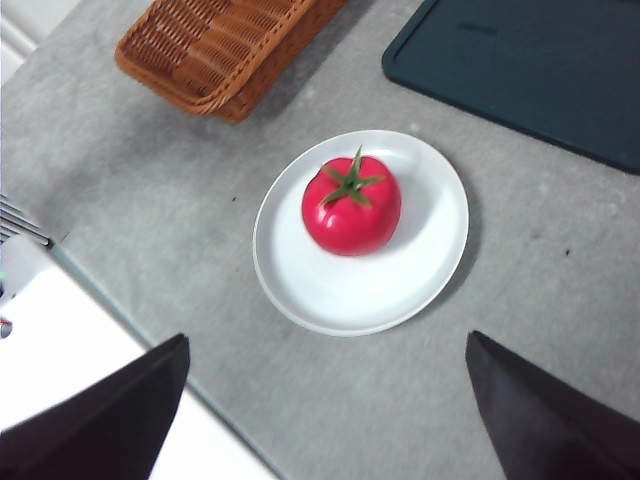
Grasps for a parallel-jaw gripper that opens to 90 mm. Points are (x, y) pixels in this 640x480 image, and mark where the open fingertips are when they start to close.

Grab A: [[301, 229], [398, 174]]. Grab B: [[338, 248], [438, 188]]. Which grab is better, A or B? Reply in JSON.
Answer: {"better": "A", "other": "finger_hits_object"}

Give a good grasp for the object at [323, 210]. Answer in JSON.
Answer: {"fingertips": [[305, 237], [400, 178]]}

